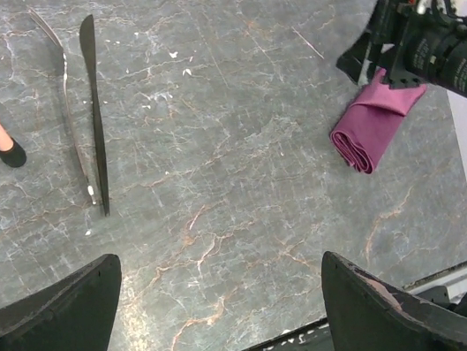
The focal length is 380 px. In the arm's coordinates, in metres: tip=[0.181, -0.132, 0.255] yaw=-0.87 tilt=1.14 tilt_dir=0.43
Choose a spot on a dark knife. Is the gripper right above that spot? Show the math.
Dark knife: pixel (86, 26)
Where the gripper would land: (89, 275)
Gap right in the picture: about -0.018 m
Gap up in the picture: about 0.253 m
Picture right, in the arm's axes = (cos(yaw), sin(yaw)) = (cos(-0.87), sin(-0.87)) = (0.645, -0.764)
Picture up, in the arm's axes = (-sin(yaw), cos(yaw)) = (0.764, 0.645)
Move = gap right * picture right + gap up * picture up = -0.018 * (0.645, -0.764) + 0.253 * (0.764, 0.645) = (0.182, 0.177) m
Goal = tip + move = (0.181, -0.132) + (0.182, 0.177) = (0.363, 0.045) m
Distance to move = sqrt(0.182^2 + 0.177^2) = 0.254 m
Lined up (within 0.02 m)? 0.254 >= 0.02, so no
